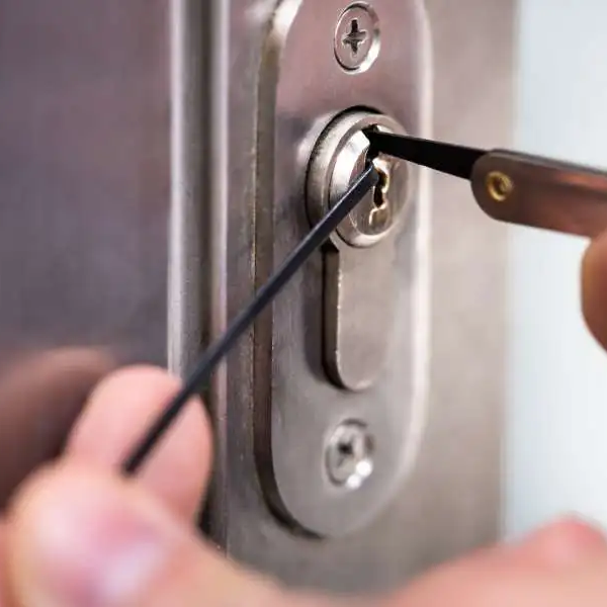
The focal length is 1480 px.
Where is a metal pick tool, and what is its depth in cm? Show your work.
Pixel: (250, 315)
Endpoints: (125, 475), (374, 169)
Apparent span = √((374 − 125)² + (475 − 169)²) = 395 px
True span ≈ 4.0 cm
Depth = focal length × true span / apparent span = 1480 × 4.0 / 395 = 15.0 cm
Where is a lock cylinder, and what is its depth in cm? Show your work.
Pixel: (357, 247)
Endpoints: (357, 109), (359, 391)
Apparent span = √((359 − 357)² + (391 − 109)²) = 282 px
True span ≈ 3.3 cm
Depth = focal length × true span / apparent span = 1480 × 3.3 / 282 = 17.3 cm
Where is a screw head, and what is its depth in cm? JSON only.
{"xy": [349, 455], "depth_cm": 18.4}
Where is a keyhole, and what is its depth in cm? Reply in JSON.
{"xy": [380, 197], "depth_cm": 17.5}
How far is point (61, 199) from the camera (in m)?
0.147
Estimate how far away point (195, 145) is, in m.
0.161
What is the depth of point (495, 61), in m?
0.204
